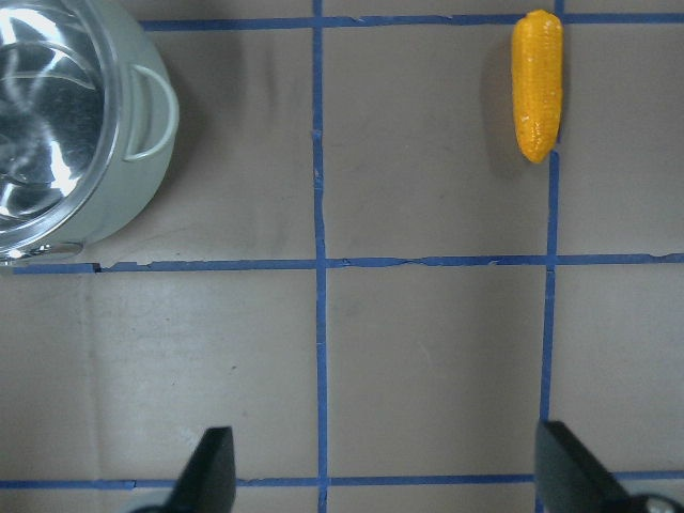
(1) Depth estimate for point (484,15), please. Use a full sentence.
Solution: The estimated depth of point (484,15) from the camera is 18.9 inches.
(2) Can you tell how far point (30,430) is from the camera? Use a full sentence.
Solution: From the lens, point (30,430) is about 21.0 inches away.
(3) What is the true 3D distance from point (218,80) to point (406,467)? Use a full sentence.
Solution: distance from point (218,80) to point (406,467) is roughly 17.7 inches
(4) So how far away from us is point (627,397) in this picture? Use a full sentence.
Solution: From the viewpoint of this photo, point (627,397) is 20.7 inches away.
